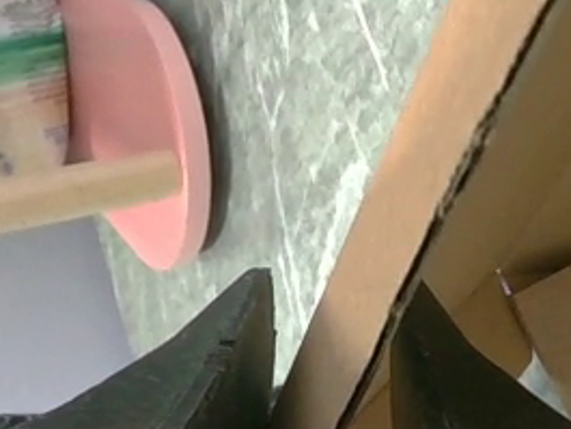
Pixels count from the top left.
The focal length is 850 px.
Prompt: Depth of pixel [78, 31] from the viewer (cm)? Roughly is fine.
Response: Approx. 64 cm

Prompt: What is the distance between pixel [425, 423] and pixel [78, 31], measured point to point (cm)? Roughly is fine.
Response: Approx. 60 cm

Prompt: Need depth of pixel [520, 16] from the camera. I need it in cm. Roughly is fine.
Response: Approx. 8 cm

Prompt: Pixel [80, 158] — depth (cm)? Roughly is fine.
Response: Approx. 69 cm

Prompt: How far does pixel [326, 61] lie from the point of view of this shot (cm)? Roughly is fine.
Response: Approx. 39 cm

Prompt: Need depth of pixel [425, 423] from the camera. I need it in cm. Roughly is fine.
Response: Approx. 9 cm

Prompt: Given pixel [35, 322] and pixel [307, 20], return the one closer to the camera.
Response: Pixel [307, 20]

